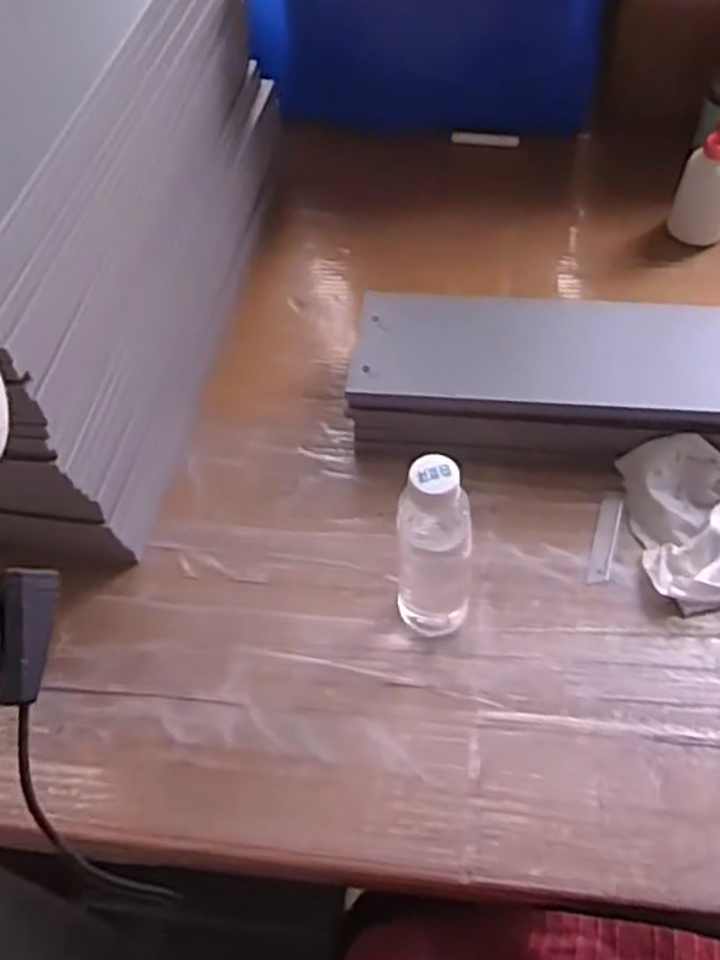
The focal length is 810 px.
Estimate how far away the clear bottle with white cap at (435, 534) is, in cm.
58.4
